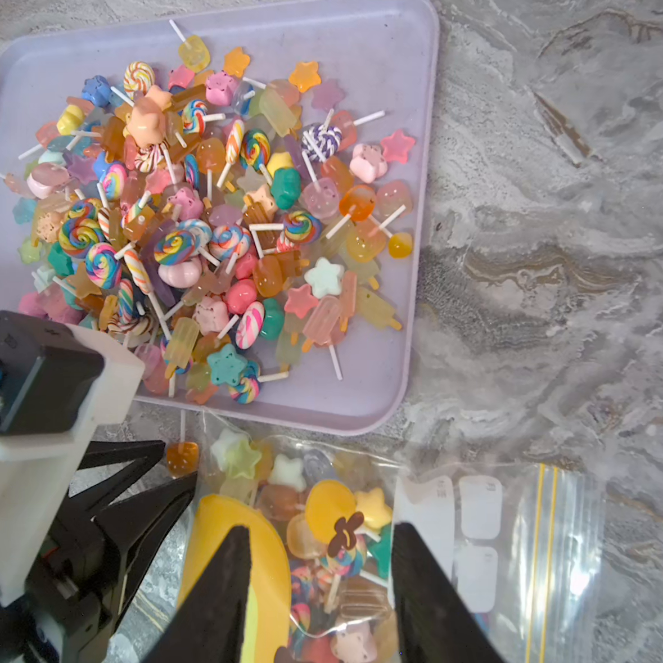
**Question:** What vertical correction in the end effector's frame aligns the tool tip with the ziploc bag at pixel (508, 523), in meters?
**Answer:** 0.085 m down.

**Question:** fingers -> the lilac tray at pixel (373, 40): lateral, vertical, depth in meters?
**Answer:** 0.037 m to the right, 0.138 m up, 0.250 m forward.

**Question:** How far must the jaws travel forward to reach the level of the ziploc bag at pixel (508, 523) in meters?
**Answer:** 0.074 m.

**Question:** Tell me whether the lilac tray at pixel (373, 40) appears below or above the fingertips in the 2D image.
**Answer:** Above.

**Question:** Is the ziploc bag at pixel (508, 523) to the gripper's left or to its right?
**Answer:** Right.

